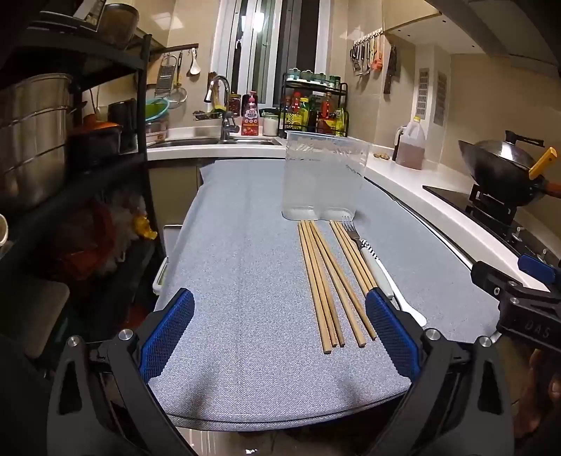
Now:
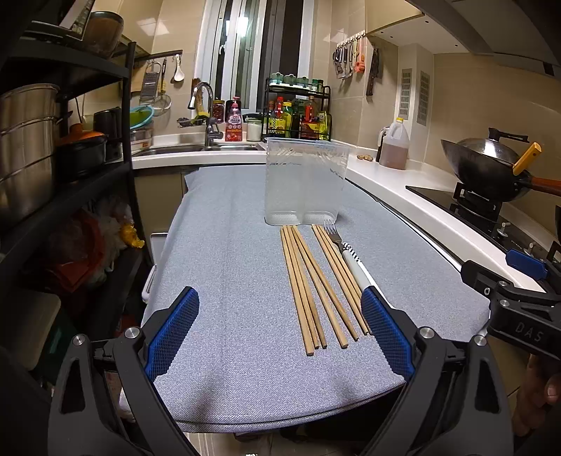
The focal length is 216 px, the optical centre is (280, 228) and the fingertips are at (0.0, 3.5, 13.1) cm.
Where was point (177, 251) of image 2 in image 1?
[191, 243]
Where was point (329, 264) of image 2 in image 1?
[347, 260]
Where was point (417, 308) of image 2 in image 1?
[431, 307]
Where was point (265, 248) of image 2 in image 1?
[283, 242]
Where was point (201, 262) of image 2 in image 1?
[216, 255]
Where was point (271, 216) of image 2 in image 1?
[289, 211]
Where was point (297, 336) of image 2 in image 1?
[315, 334]
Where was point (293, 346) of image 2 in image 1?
[310, 343]
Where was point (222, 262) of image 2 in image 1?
[238, 256]
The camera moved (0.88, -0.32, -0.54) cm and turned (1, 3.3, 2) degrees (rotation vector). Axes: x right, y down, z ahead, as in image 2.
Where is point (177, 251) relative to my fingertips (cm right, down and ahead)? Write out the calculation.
In image 1: (191, 243)
Lens distortion: small
Without the rotation = (191, 243) rotated by (-1, -3.3, -2) degrees = (177, 251)
Disparity in x = 177 − 177 = 0 px, too small to triangulate
Depth ≈ 29.6 cm
Right of the camera ≈ -15.5 cm
Down from the camera ≈ 3.5 cm
From the fingertips = (right, down, depth) − fingertips = (-15.5, 3.5, 29.6) − (0.0, 3.5, 13.1) = (-15.5, 0.0, 16.5) cm
Would the fingertips close on that exact spot? no
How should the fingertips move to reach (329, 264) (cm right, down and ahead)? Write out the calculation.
In image 1: (347, 260)
Lens distortion: small
Without the rotation = (347, 260) rotated by (-1, -3.3, -2) degrees = (335, 261)
Disparity in x = 335 − 329 = 6 px, too small to triangulate
Depth ≈ 30.1 cm
Right of the camera ≈ 7.0 cm
Down from the camera ≈ 5.2 cm
From the fingertips = (right, down, depth) − fingertips = (7.0, 5.2, 30.1) − (0.0, 3.5, 13.1) = (7.0, 1.7, 17.0) cm
Would the fingertips close on that exact spot? no
